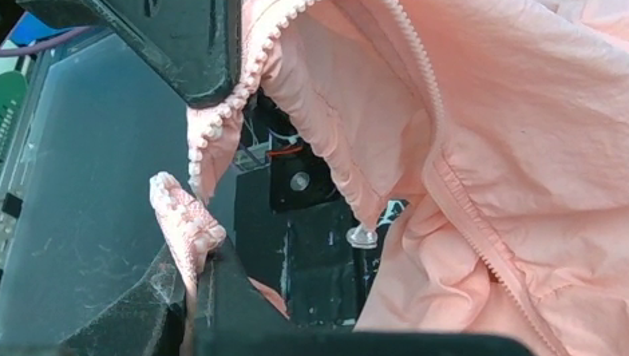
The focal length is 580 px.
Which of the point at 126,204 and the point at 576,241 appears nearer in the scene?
the point at 576,241

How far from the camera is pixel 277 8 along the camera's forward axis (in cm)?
14.7

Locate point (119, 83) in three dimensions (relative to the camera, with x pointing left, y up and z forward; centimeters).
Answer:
(28.0, 13.6, 80.3)

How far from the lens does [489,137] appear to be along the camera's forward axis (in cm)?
27.8

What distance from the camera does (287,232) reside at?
1.760 feet

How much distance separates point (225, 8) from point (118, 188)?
592 millimetres

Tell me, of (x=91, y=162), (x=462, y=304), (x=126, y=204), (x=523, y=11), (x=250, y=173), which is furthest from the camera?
(x=91, y=162)

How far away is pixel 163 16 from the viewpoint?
0.152 meters

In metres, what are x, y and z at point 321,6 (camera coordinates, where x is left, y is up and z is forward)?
(-0.002, 0.055, 0.186)

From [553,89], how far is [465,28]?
57mm

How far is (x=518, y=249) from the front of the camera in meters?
0.358

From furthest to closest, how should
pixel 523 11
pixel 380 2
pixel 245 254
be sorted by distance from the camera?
pixel 245 254
pixel 523 11
pixel 380 2

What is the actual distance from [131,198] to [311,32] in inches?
20.83

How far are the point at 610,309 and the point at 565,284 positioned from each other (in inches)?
1.01

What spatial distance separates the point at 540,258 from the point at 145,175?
0.464m

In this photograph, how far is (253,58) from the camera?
0.471 feet

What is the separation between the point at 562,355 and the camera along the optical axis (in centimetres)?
35.5

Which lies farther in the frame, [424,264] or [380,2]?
[424,264]

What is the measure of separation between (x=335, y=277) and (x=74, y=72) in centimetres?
61.5

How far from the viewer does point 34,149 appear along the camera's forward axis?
0.838 metres

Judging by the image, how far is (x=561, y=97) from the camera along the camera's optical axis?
0.799 feet

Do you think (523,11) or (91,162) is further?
(91,162)

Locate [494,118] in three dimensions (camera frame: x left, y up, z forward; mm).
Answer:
(-76, 26, 264)
